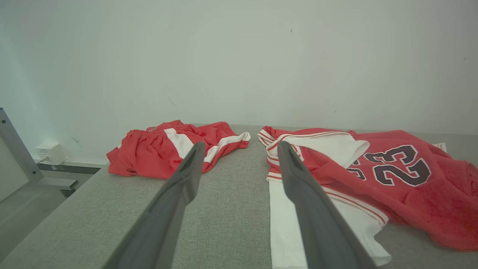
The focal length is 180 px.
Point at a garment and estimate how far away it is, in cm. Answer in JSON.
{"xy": [148, 155], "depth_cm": 30.1}
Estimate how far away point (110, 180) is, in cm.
30.5
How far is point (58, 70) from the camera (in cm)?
60.7
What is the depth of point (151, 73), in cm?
59.3
